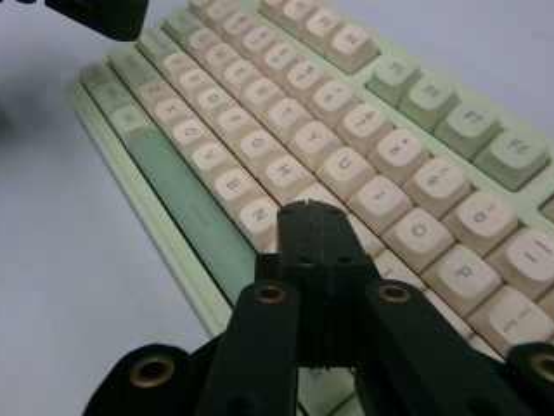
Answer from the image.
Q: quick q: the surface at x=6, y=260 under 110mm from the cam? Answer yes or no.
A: no
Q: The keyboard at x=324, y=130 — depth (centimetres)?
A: roughly 15.6cm
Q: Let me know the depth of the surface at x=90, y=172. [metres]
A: roughly 0.207m
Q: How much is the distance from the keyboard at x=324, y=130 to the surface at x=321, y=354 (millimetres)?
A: roughly 103mm
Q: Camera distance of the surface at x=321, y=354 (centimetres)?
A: roughly 7.3cm
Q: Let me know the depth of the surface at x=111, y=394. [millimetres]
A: roughly 49mm
